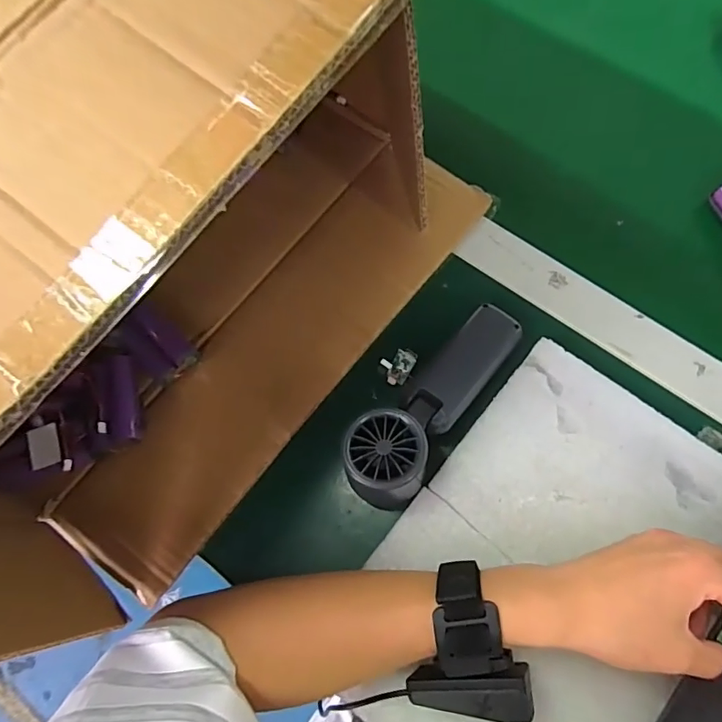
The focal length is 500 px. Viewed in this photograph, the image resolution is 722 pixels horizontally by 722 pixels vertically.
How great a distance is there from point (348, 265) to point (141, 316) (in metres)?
0.161

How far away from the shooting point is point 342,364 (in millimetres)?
385

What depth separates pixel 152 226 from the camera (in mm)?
192

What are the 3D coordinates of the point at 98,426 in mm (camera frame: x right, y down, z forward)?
(-180, 49, 373)

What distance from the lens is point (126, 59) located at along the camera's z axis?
0.704 feet

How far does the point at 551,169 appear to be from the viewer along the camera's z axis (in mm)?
478

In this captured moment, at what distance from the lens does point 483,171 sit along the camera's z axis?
0.495 meters

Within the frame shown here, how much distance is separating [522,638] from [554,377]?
17.9 centimetres

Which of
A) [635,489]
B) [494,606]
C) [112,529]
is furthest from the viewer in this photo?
[112,529]

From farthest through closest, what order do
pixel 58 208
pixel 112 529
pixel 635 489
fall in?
pixel 112 529, pixel 635 489, pixel 58 208

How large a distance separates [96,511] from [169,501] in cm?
5.8

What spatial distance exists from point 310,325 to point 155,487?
16.1 centimetres

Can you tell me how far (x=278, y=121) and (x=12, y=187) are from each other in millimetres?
97

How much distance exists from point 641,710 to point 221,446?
325 millimetres

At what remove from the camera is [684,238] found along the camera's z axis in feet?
1.386

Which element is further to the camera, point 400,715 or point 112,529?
point 112,529

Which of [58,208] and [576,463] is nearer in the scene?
[58,208]

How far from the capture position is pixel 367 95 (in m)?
0.465

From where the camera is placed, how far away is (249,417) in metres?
0.377

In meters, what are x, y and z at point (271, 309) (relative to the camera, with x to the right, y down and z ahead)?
(-0.067, -0.038, 0.412)

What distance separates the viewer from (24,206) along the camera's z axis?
0.202m

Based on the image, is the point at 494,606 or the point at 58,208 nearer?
the point at 58,208

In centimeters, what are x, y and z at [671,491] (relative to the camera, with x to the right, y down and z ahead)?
(21.1, 8.9, 31.2)
